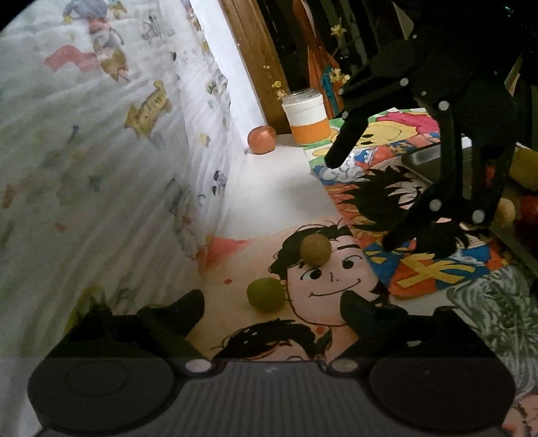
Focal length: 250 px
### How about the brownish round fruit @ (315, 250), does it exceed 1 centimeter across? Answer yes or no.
Yes.

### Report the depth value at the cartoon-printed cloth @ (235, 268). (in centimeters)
Approximately 22.7 centimeters.

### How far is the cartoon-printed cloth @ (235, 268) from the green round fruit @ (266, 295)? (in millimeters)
Approximately 62 millimeters.

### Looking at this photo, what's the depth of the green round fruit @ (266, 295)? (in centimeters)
Approximately 17.3 centimeters.

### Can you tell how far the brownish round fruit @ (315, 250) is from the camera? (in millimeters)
Approximately 195 millimeters.

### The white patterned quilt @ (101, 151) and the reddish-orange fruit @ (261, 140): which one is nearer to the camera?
The white patterned quilt.

